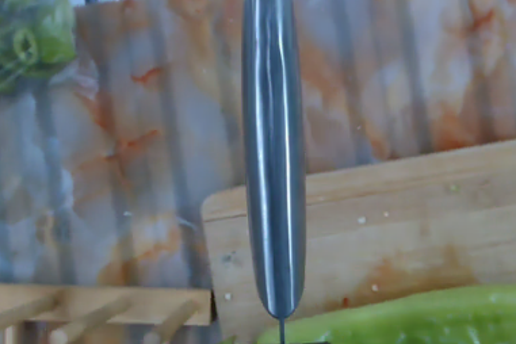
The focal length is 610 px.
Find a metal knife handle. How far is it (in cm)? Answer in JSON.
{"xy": [271, 53], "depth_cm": 15.4}
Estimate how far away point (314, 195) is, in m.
0.378
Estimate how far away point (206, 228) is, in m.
0.381
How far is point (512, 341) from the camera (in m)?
0.344
